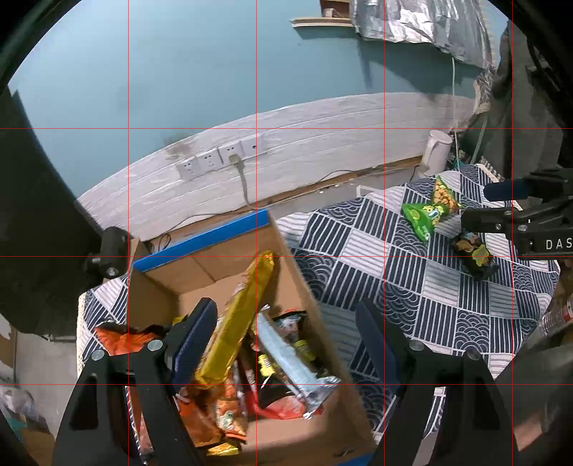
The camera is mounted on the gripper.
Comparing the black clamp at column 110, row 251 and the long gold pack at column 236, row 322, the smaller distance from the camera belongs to the long gold pack.
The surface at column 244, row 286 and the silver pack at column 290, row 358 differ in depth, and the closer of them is the silver pack at column 290, row 358.
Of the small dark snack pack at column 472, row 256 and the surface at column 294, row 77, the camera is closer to the small dark snack pack at column 472, row 256.
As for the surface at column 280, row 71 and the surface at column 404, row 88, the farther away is the surface at column 404, row 88.
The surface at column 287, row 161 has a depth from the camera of 0.839 m.
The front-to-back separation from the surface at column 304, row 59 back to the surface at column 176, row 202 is 0.295 m.
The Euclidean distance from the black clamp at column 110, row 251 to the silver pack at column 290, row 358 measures 0.875 m.
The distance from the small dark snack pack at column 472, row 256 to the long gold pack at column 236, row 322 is 0.389 m.
